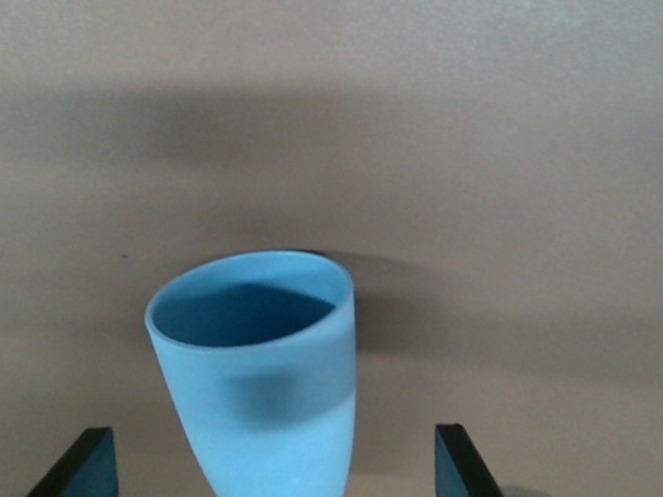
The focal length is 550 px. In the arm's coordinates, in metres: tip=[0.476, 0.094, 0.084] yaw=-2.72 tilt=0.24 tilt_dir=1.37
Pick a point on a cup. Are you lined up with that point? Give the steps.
Cup: pixel (264, 392)
Where the gripper would land: (294, 375)
Error right in the image ≈ -0.010 m
Error up in the image ≈ -0.005 m
Image right, in the arm's axes = (cos(yaw), sin(yaw)) = (cos(-2.72), sin(-2.72)) = (-0.912, -0.409)
Image up, in the arm's axes = (-sin(yaw), cos(yaw)) = (0.409, -0.912)
Move = error right × image right + error up × image up = -0.010 × (-0.912, -0.409) + (-0.005) × (0.409, -0.912) = (0.007, 0.009) m
Goal = tip + move = (0.476, 0.094) + (0.007, 0.009) = (0.483, 0.103) m
Length of the move = √(0.007² + 0.009²) = 0.011 m
Lined up (within 0.02 m)? 0.011 < 0.02, so yes
